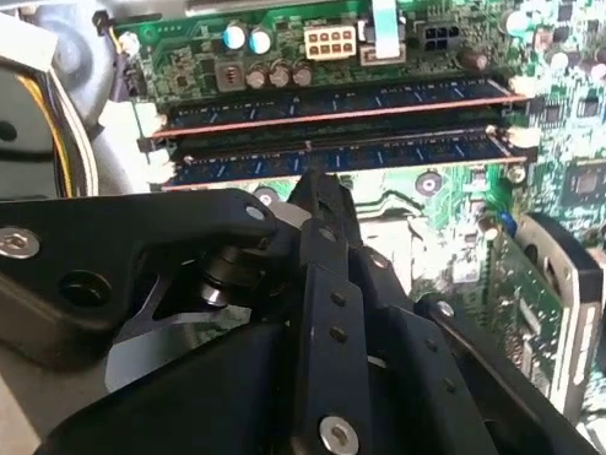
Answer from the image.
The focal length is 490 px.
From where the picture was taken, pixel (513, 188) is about 21.9 cm away.
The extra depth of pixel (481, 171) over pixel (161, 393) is 15.1 cm.
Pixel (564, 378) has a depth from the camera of 18.2 cm.
